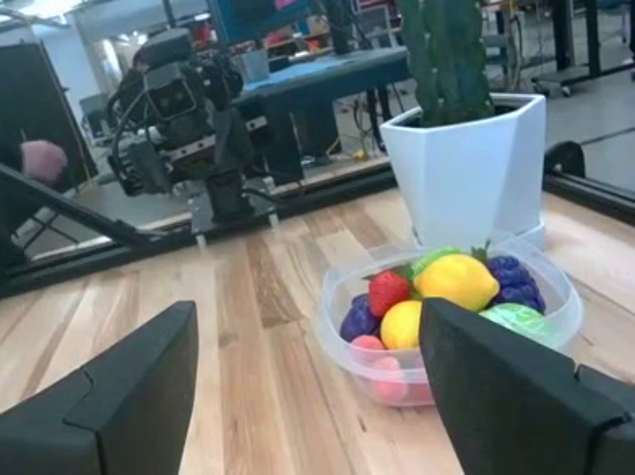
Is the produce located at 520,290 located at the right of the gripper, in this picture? Yes
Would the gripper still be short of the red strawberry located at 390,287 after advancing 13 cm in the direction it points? Yes
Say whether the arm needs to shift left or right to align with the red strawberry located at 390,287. Right
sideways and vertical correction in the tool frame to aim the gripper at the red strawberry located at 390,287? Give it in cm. 9 cm right / 12 cm down
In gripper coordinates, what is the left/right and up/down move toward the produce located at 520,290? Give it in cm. 17 cm right / 11 cm down
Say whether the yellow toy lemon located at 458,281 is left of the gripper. No
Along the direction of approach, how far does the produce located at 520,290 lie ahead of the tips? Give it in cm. 23 cm
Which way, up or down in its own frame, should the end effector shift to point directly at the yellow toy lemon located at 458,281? Down
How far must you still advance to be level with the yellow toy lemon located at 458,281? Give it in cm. 23 cm
